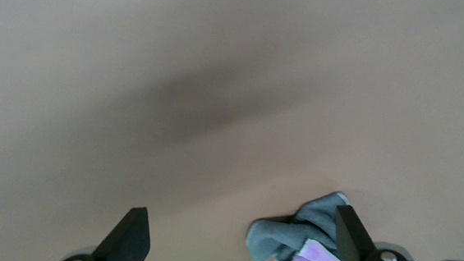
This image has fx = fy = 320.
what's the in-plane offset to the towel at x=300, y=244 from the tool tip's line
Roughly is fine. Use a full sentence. The in-plane displacement between the gripper axis and the towel amounts to 6cm right and 17cm down.
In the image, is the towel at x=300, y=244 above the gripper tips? No.
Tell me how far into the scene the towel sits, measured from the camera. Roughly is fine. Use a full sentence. Seen from the camera, the towel lies at a depth of 42cm.
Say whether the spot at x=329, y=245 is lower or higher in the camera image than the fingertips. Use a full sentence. The spot at x=329, y=245 is lower in the camera image.
